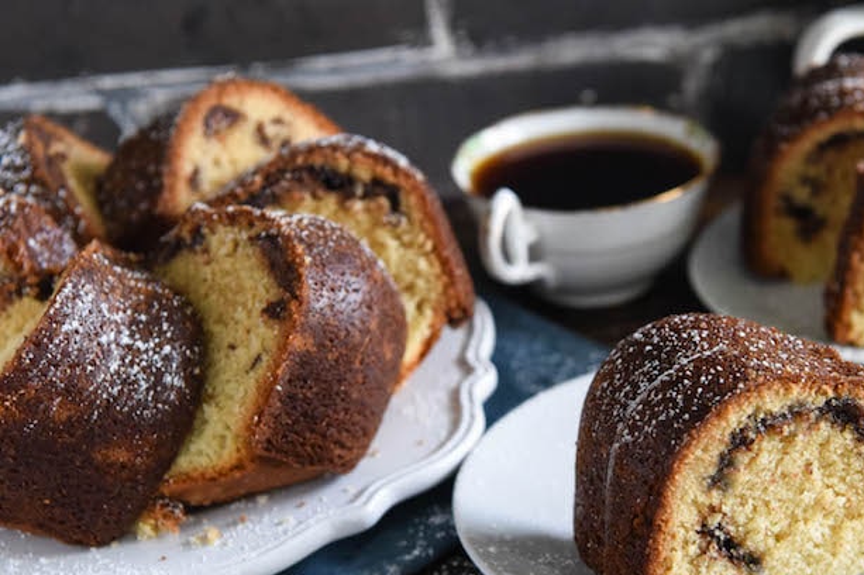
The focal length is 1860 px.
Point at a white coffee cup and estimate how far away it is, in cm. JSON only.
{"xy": [587, 233], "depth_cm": 73.4}
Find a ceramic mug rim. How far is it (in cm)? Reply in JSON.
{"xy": [622, 121], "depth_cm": 80.6}
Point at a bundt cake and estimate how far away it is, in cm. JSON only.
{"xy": [732, 472], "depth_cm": 53.9}
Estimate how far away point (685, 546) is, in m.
0.54
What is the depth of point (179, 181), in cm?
70.2
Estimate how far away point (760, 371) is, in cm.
54.0
